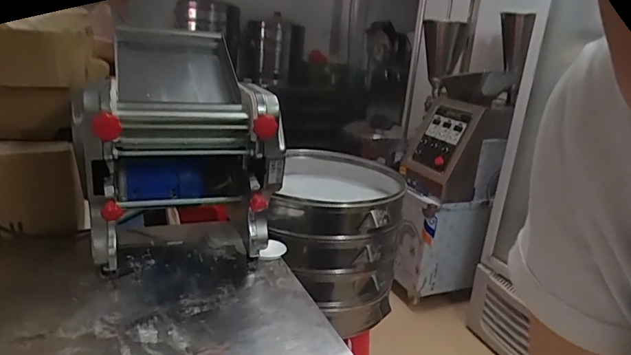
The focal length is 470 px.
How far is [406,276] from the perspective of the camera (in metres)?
2.23

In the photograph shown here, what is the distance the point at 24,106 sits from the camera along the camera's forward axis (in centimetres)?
90.7

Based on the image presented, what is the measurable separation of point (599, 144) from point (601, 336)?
123mm

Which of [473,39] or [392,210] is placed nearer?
[392,210]

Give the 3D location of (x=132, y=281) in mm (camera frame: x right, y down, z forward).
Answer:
(-339, 192, 864)

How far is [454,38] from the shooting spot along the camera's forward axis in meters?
2.34

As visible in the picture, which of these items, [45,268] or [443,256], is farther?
[443,256]

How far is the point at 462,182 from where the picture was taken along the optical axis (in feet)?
6.70

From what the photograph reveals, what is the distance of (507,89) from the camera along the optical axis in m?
2.19

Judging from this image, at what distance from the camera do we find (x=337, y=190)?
147.9 cm

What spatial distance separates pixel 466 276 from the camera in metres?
2.19

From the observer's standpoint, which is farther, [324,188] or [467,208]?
[467,208]

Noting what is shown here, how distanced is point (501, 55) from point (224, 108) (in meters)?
1.79

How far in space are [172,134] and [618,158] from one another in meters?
0.73

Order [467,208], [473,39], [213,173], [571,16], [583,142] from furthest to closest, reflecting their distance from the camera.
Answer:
[473,39]
[467,208]
[571,16]
[213,173]
[583,142]

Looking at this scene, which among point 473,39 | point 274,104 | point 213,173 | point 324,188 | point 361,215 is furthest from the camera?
point 473,39

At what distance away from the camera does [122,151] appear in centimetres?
81.3

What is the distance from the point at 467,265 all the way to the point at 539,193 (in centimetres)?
196.8

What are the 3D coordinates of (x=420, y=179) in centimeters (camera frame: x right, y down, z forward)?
(46.5, 1.1, 206.7)

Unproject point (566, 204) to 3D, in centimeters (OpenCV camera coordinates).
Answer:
(15.3, 1.6, 28.3)

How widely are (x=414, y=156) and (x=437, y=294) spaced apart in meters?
0.67

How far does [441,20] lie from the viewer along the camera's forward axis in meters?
2.34

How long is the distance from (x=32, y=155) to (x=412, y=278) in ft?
5.70
